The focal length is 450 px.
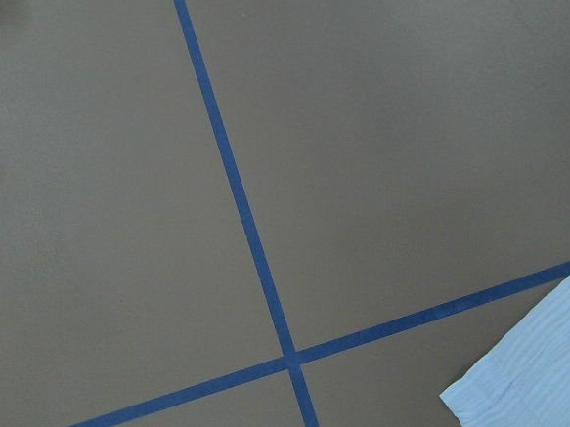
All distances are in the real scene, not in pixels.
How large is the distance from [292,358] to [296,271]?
0.216ft

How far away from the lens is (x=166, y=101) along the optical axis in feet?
1.293

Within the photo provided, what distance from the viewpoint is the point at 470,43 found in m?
0.389

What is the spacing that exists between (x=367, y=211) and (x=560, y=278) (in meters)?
0.152

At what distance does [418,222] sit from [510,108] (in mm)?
123

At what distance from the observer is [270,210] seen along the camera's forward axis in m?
0.370

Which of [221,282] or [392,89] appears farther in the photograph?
[392,89]

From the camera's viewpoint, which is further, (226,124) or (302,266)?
(226,124)

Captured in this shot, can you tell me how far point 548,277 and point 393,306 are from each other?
0.118 m

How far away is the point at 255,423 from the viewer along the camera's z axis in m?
0.338

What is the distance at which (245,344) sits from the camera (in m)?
0.350

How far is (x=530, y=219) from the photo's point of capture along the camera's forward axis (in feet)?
1.170

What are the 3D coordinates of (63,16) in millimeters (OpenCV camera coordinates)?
(-207, -184, 417)

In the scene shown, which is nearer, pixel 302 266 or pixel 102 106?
pixel 302 266

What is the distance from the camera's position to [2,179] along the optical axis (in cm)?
38.8

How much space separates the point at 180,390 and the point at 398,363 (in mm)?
166

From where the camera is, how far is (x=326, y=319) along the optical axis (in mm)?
350

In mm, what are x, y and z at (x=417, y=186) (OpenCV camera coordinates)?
(106, -22, 367)

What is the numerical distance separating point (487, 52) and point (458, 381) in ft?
0.878

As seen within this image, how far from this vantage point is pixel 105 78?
0.402m

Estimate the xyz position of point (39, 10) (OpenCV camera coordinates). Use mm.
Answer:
(-231, -191, 420)
